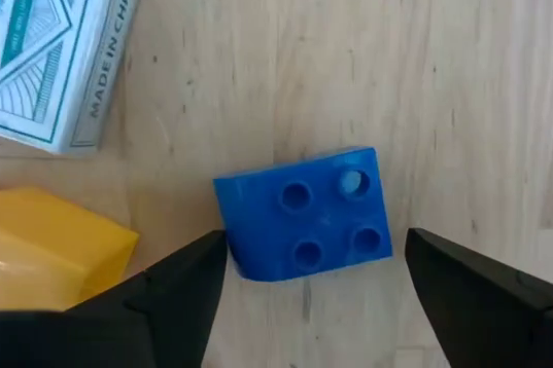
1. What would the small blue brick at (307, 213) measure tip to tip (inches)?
It's 1.8 in long.
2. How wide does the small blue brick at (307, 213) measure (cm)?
Roughly 3.0 cm.
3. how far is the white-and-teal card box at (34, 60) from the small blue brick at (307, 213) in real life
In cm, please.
Close to 7.8 cm.
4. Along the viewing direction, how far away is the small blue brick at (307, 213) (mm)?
Depth: 89 mm.
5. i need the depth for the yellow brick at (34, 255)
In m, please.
About 0.077 m.
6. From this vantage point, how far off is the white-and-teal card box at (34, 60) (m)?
Looks like 0.081 m.
